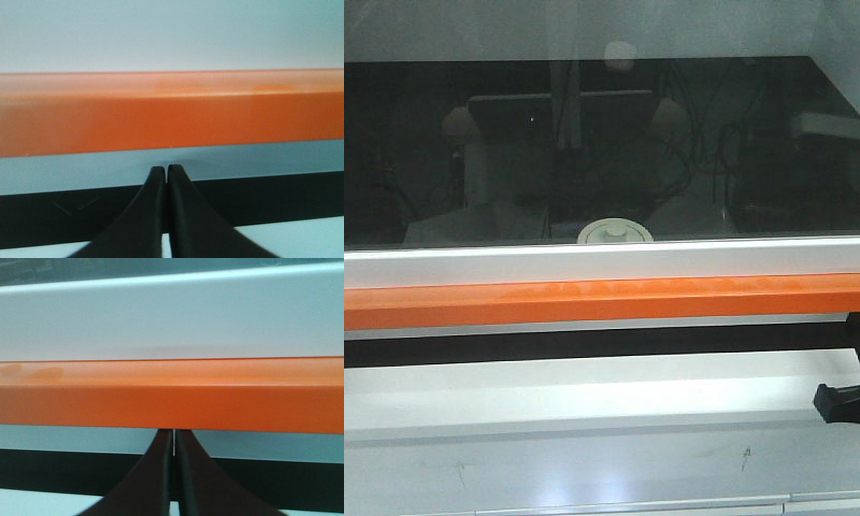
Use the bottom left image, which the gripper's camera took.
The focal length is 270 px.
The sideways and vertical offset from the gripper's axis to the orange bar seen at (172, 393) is 0.0 centimeters to the left and 2.7 centimeters up.
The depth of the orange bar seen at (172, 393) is 10.8 centimeters.
